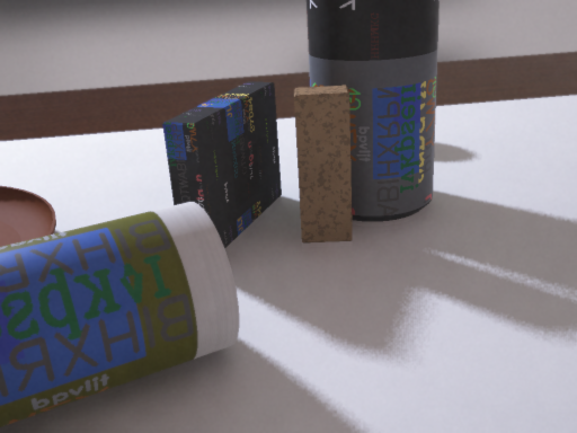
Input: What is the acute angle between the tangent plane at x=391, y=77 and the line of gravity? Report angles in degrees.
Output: 0
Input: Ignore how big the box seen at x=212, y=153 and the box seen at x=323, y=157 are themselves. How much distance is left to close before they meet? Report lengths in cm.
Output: 3
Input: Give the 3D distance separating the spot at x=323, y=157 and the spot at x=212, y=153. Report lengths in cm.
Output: 5
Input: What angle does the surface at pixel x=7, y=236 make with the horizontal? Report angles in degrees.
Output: 0
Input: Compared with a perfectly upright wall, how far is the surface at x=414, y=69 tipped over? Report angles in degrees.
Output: 0
